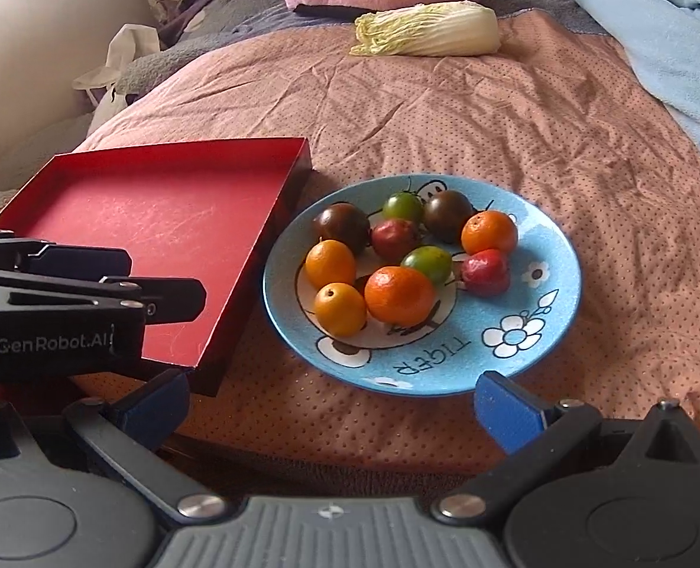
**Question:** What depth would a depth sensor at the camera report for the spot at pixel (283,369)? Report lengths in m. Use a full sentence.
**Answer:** The spot at pixel (283,369) sits 0.261 meters from the camera.

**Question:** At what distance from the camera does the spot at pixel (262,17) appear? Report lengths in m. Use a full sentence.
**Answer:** From the viewpoint of this photo, the spot at pixel (262,17) is 0.820 meters away.

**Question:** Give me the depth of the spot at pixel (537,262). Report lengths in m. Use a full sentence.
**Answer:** The scene depth at the spot at pixel (537,262) is 0.285 meters.

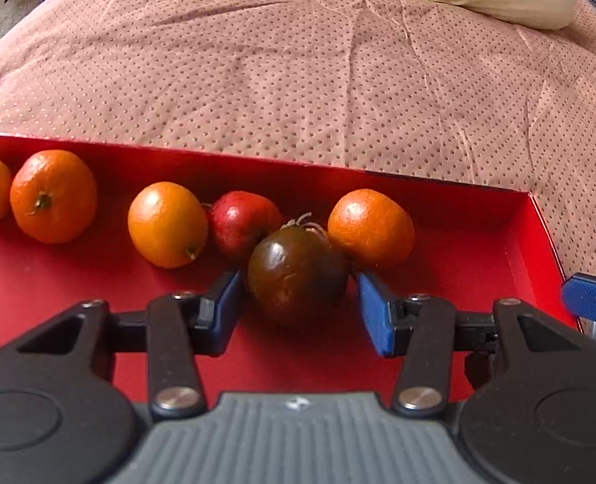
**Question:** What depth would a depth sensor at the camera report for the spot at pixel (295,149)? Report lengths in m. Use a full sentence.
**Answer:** The spot at pixel (295,149) sits 0.227 meters from the camera.

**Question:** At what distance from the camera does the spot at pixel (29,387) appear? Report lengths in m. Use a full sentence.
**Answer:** From the viewpoint of this photo, the spot at pixel (29,387) is 0.059 meters away.

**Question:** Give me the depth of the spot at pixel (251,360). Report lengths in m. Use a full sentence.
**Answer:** The scene depth at the spot at pixel (251,360) is 0.161 meters.

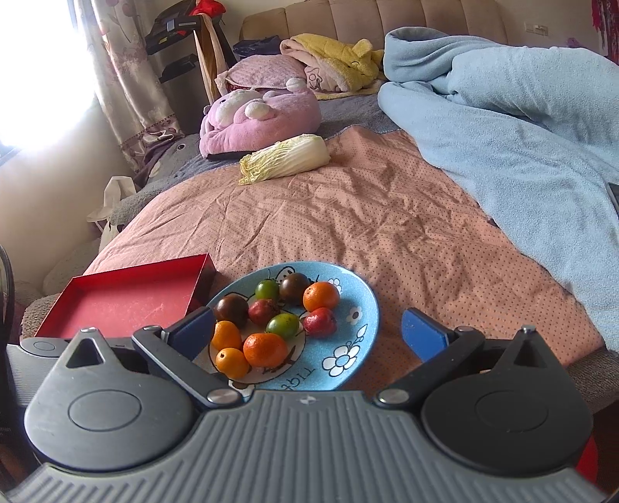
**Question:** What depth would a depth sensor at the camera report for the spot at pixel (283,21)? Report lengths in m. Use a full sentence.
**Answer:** The spot at pixel (283,21) sits 1.528 meters from the camera.

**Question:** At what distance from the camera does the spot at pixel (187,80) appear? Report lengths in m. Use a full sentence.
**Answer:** From the viewpoint of this photo, the spot at pixel (187,80) is 1.639 meters away.

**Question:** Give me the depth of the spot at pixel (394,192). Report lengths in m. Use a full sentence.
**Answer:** The scene depth at the spot at pixel (394,192) is 0.468 meters.

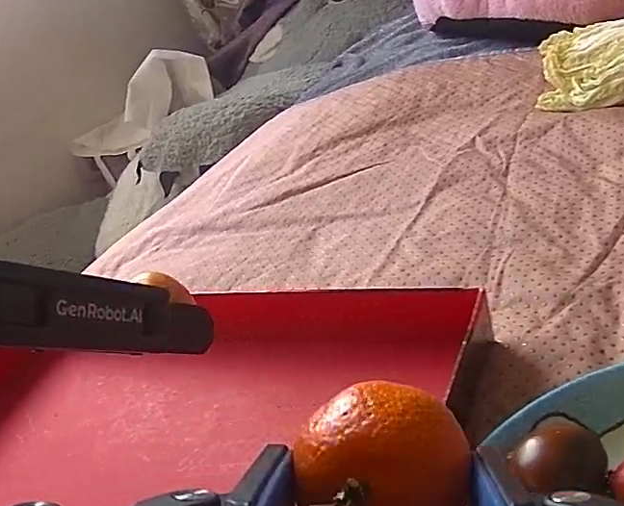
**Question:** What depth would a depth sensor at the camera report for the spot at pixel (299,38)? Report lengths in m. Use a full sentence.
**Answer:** The spot at pixel (299,38) sits 1.439 meters from the camera.

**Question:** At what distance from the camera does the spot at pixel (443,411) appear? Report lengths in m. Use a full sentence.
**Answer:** From the viewpoint of this photo, the spot at pixel (443,411) is 0.135 meters away.

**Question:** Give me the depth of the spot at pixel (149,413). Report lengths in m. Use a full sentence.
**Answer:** The scene depth at the spot at pixel (149,413) is 0.406 meters.

